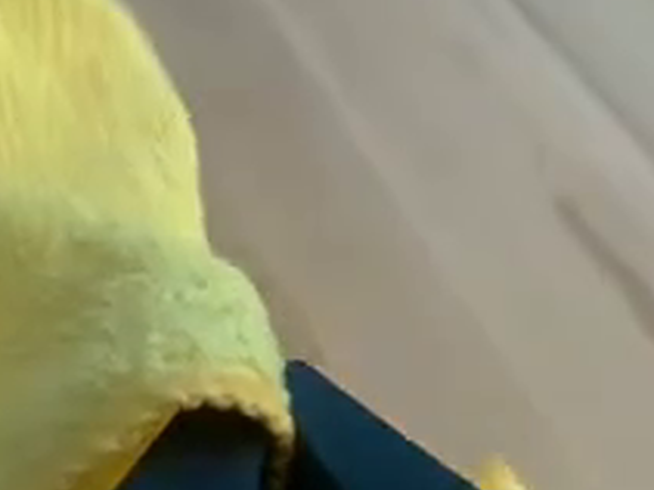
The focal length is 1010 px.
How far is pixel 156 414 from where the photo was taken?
8.9cm

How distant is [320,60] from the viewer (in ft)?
1.123

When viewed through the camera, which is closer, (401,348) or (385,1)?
(401,348)

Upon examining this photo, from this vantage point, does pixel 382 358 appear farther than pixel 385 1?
No

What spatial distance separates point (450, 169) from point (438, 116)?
0.91 inches

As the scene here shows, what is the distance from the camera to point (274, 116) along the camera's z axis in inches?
12.56

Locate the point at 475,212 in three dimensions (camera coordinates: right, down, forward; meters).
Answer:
(0.043, -0.010, 0.312)

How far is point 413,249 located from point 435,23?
0.109 m

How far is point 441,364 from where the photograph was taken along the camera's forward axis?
0.272 m

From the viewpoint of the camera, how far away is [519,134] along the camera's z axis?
33.9cm

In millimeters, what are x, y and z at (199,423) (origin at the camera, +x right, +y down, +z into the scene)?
(-11, 15, 87)

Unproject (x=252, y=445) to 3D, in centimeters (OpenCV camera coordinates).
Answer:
(-0.6, 1.7, 8.4)

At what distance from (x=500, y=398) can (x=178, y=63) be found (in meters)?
0.146

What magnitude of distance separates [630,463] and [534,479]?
0.027 m

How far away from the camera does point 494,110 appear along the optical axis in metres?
0.344

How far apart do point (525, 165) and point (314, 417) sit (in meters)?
0.252

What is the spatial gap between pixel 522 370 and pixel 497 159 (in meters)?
0.079

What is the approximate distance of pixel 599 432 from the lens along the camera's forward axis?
10.65 inches

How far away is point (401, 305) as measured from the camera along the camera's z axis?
0.282 metres

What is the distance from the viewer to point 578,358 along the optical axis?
28.5 centimetres
